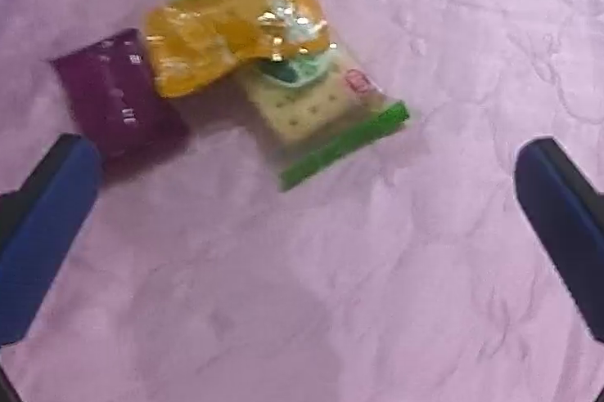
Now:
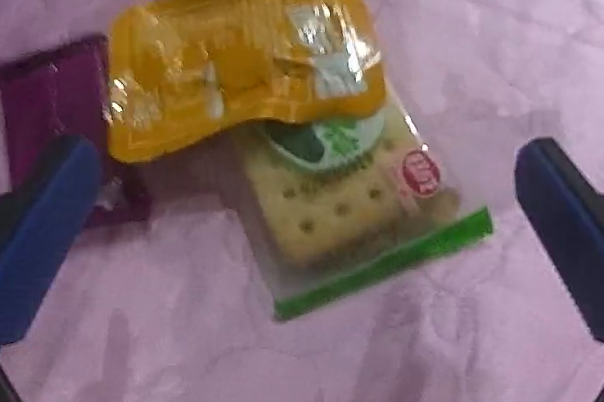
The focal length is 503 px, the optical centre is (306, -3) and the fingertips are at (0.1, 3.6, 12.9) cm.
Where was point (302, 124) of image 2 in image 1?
[282, 60]
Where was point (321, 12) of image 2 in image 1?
out of view
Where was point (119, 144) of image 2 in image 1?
[164, 88]
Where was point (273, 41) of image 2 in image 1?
[257, 15]
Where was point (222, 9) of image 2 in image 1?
[220, 2]
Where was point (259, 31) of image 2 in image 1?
[246, 11]
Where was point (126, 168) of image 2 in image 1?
[166, 110]
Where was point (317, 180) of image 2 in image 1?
[296, 93]
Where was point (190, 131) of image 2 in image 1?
[211, 73]
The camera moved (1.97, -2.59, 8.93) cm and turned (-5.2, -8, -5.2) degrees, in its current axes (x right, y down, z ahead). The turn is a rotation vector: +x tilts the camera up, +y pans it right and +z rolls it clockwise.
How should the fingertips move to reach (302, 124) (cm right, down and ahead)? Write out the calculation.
In image 1: (282, 60)
Lens distortion: small
With the camera's turn undone = (282, 60) rotated by (5.2, 8, 5.2) degrees = (349, 15)
Disparity in y = 15 - 124 = -109 px
Pixels from centre = 15 - (-3) = 18 px
Depth = (focal length · move down - pixels from centre · move ahead) / disparity = (503 · (-2.59) - 18 · 8.93) / (-109) = (-1302.77 - 160.74) / (-109) = -1463.51 / (-109) = 13.4 cm
Right of the camera = (x - centre x) · depth / focal length = (302 - 306) · 13.4 / 503 = -0.1 cm
Down from the camera = (y - centre y) · depth / focal length = (124 - (-3)) · 13.4 / 503 = 3.4 cm
Offset = (right, down, depth) - fingertips = (-0.1, 3.4, 13.4) - (0.1, 3.6, 12.9) = (-0.2, -0.2, 0.5) cm
Would the fingertips close on that exact spot? maybe
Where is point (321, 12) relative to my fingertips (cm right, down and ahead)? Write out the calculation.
In image 1: out of view, so can't triangulate
Estimated depth ≈ 14.8 cm
Right of the camera = (x - centre x) · depth / focal length = (321 - 306) · 14.8 / 503 = 0.4 cm
Down from the camera = (y - centre y) · depth / focal length = (12 - (-3)) · 14.8 / 503 = 0.4 cm
Offset = (right, down, depth) - fingertips = (0.4, 0.4, 14.8) - (0.1, 3.6, 12.9) = (0.3, -3.2, 1.9) cm
Would the fingertips close on that exact spot? no
